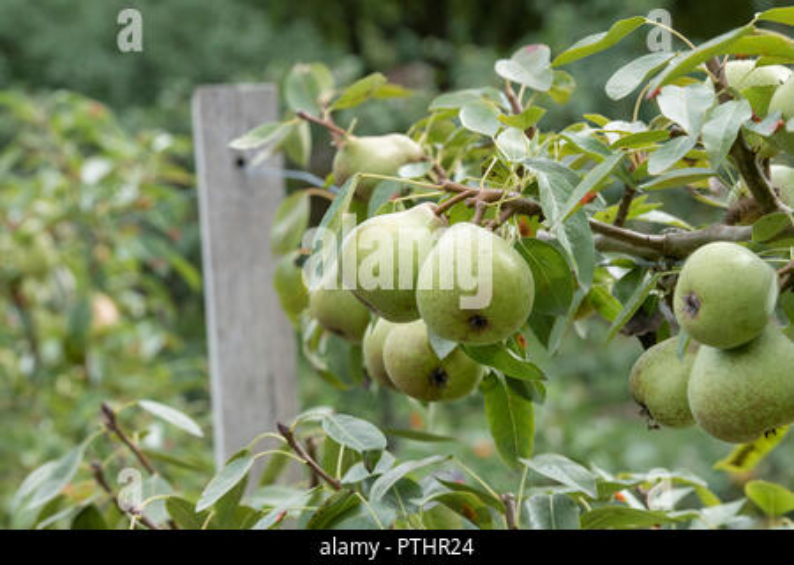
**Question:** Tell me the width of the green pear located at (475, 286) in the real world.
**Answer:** 0.063 m

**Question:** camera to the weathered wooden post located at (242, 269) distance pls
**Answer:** 1.386 m

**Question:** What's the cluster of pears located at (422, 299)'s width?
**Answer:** 0.120 m

